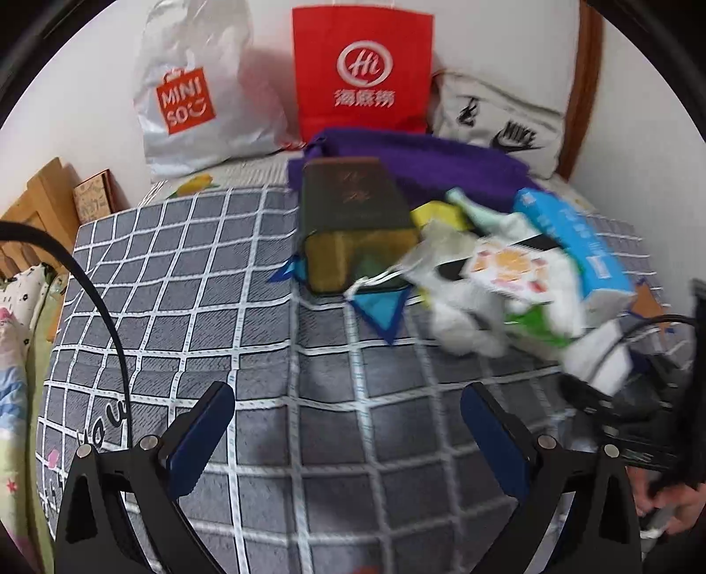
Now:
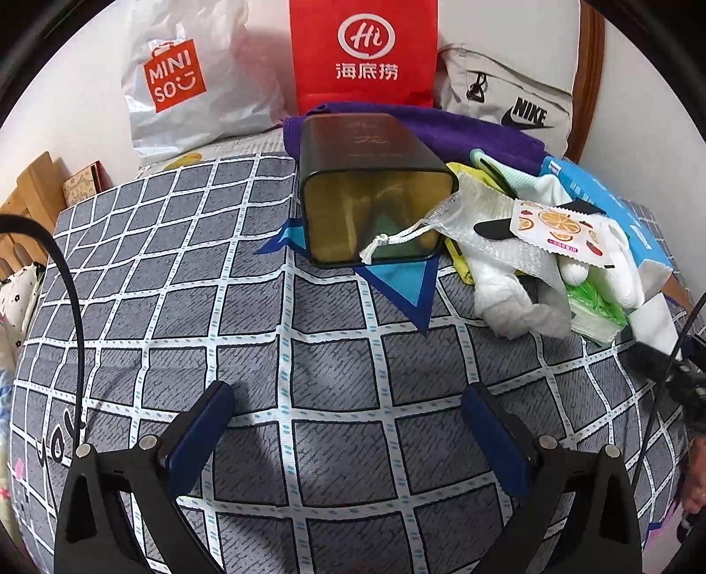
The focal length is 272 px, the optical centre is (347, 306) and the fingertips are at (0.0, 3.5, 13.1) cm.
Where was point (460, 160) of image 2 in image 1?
[440, 196]
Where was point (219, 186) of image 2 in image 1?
[232, 217]
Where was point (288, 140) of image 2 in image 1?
[291, 178]
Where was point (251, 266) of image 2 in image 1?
[263, 292]
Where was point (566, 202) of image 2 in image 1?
[529, 237]
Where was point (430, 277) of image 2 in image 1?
[400, 305]
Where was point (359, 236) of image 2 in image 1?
[348, 271]
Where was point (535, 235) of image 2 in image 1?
[483, 276]
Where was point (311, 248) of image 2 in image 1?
[310, 281]
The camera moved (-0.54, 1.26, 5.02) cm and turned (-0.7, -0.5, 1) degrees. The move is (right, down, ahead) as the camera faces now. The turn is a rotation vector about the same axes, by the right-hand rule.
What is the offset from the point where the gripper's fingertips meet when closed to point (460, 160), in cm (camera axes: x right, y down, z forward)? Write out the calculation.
In image 1: (440, 196)
Lens distortion: too large to triangulate
Depth by eye ≈ 21.3 cm
Right of the camera ≈ 10.7 cm
Down from the camera ≈ -13.9 cm
Offset = (right, down, depth) - fingertips = (10.7, -13.9, 21.3) - (0.0, 3.5, 13.1) = (10.7, -17.4, 8.2) cm
Would closing now pinch that exact spot? no
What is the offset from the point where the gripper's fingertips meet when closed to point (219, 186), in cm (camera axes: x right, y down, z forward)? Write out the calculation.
In image 1: (232, 217)
Lens distortion: too large to triangulate
Depth by eye ≈ 21.0 cm
Right of the camera ≈ -11.8 cm
Down from the camera ≈ -10.9 cm
Offset = (right, down, depth) - fingertips = (-11.8, -10.9, 21.0) - (0.0, 3.5, 13.1) = (-11.8, -14.4, 7.9) cm
Would closing now pinch that exact spot? no
